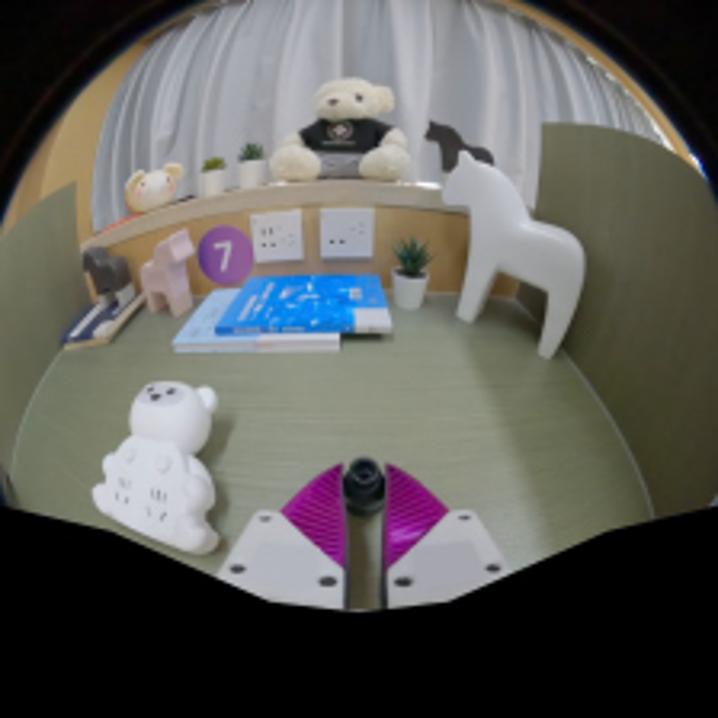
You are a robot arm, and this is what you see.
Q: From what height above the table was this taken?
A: 21.0 cm
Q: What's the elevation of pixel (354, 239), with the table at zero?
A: 9.8 cm
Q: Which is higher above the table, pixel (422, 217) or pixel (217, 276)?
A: pixel (422, 217)
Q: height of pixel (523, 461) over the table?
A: 0.0 cm
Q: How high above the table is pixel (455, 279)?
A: 3.2 cm
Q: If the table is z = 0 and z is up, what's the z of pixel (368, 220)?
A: 13.2 cm
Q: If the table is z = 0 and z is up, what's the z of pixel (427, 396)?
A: 0.0 cm
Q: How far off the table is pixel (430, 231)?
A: 11.8 cm
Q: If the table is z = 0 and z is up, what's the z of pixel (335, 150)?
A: 25.9 cm
